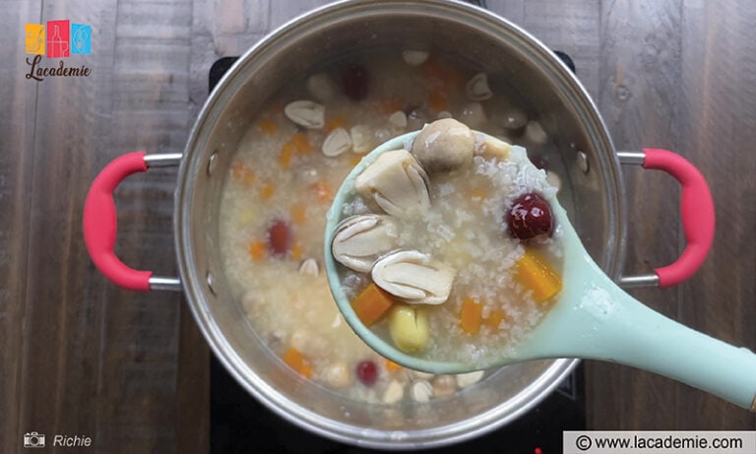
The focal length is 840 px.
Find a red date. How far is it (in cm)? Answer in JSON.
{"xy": [530, 217], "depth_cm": 36.7}
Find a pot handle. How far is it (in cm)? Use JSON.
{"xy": [109, 222], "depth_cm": 41.9}
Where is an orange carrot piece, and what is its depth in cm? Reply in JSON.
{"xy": [537, 276], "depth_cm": 37.3}
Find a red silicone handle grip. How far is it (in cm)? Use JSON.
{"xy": [688, 214], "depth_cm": 42.1}
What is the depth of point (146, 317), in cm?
47.9
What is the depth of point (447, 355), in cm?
37.5
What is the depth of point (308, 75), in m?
0.471
